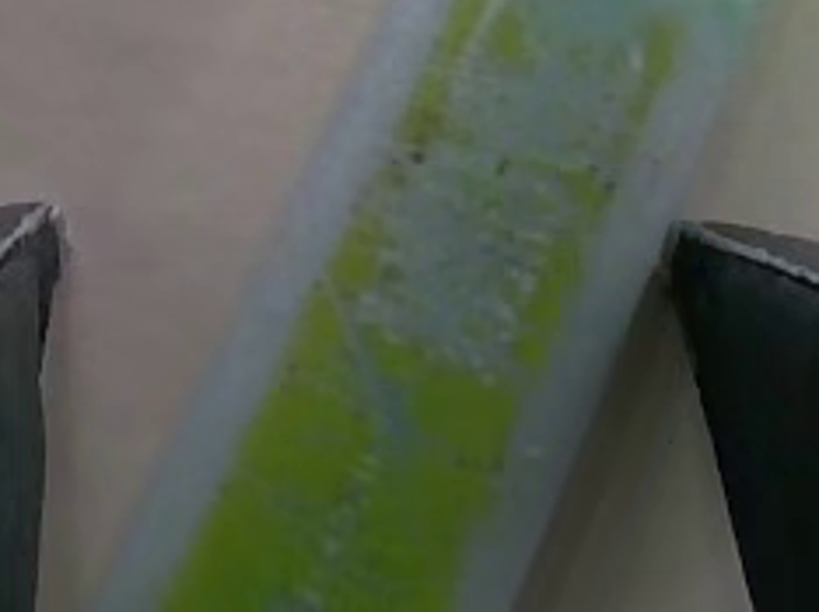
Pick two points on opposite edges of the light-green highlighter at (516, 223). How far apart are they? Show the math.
Physical size ≈ 2.4 cm
Opposite edges: (322, 140), (647, 280)
Size in the image = sqrt((647 - 322)^2 + (280 - 140)^2) = 354 px
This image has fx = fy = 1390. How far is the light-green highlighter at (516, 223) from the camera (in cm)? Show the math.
Depth = focal length * physical size / size in the image = 1390 * 2.4 / 354 = 9.4 cm
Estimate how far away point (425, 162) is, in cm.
9.5
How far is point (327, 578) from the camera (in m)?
0.088
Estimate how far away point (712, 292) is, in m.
0.096
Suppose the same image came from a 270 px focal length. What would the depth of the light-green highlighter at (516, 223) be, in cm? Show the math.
Depth = focal length * physical size / size in the image = 270 * 2.4 / 354 = 1.8 cm
